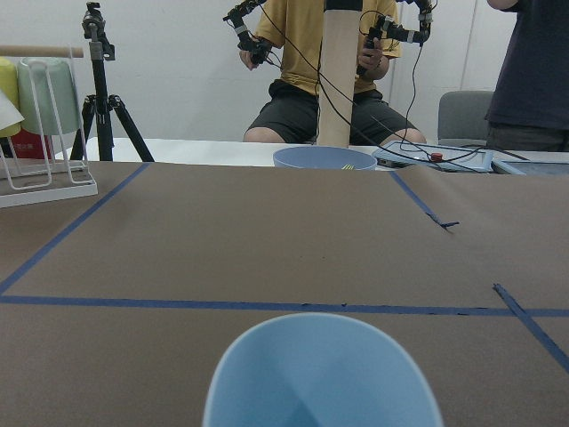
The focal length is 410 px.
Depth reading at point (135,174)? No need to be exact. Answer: 62 cm
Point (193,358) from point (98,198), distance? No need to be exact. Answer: 33 cm
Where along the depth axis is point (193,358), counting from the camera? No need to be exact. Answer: 26 cm
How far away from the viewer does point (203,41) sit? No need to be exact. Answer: 232 cm
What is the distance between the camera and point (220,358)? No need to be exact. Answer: 26 cm
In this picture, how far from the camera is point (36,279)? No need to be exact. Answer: 34 cm
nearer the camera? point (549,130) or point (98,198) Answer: Point (98,198)
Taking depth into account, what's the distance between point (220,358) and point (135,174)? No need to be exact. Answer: 43 cm
